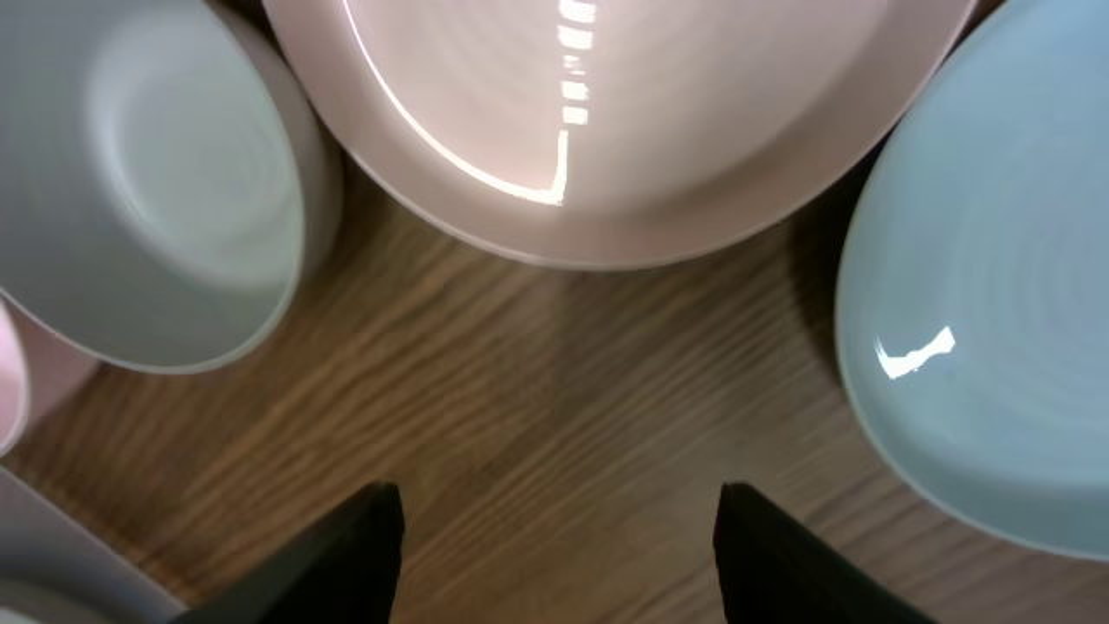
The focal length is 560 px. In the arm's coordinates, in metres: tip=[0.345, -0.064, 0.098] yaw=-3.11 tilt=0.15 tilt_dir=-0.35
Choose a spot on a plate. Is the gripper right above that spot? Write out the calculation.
Plate: at (972, 328)
Going straight down, the gripper lands at: (593, 300)
Gap right in the picture ~ 0.119 m
Gap up in the picture ~ -0.003 m
Picture right, in the arm's axes = (cos(yaw), sin(yaw)) = (cos(-3.11), sin(-3.11)) = (-1.000, -0.032)
Picture up, in the arm's axes = (-sin(yaw), cos(yaw)) = (0.032, -1.000)
Move = gap right * picture right + gap up * picture up = 0.119 * (-1.000, -0.032) + (-0.003) * (0.032, -1.000) = (-0.119, -0.001) m
Target = tip + move = (0.345, -0.064) + (-0.119, -0.001) = (0.226, -0.065) m
Distance to move = sqrt((-0.119)**2 + (-0.001)**2) = 0.119 m
Lined up (within 0.02 m)? 0.119 >= 0.02, so no
